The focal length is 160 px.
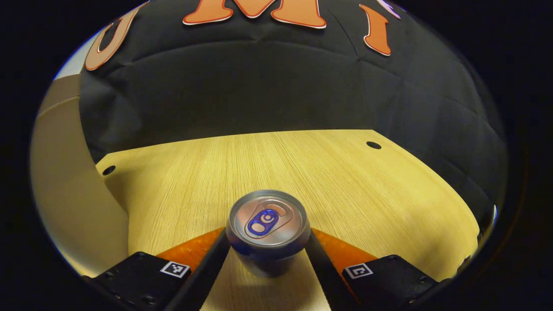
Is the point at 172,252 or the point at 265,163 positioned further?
the point at 265,163

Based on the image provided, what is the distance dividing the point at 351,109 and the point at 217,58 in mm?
506

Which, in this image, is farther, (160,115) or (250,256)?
(160,115)

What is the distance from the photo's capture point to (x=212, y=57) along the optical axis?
0.34 m

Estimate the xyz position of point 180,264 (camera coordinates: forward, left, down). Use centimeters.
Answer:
(5.9, 5.6, 7.2)

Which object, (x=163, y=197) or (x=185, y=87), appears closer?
(x=163, y=197)

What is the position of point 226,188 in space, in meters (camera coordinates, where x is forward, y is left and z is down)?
(0.290, 0.096, 0.072)

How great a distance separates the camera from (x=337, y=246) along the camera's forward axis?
101 mm

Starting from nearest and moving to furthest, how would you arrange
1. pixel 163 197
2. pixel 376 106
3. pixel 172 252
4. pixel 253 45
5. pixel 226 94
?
pixel 172 252 < pixel 163 197 < pixel 253 45 < pixel 226 94 < pixel 376 106

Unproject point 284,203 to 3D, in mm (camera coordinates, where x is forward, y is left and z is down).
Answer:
(114, -6, 41)

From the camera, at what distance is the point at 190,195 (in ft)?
0.86

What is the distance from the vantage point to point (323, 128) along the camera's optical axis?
59.1 centimetres

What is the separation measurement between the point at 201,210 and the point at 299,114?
1.475 feet

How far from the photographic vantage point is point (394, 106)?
22.11 inches

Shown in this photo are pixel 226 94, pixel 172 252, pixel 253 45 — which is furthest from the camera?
pixel 226 94

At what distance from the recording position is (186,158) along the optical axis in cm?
38.2

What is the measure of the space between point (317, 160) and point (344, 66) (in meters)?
0.37

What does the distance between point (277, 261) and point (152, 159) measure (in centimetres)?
48.1

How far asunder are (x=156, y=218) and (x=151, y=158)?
27.4 centimetres

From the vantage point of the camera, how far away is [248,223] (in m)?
0.10

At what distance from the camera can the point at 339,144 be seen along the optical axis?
0.48m

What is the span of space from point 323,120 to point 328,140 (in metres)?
0.11

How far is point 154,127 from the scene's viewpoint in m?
0.43
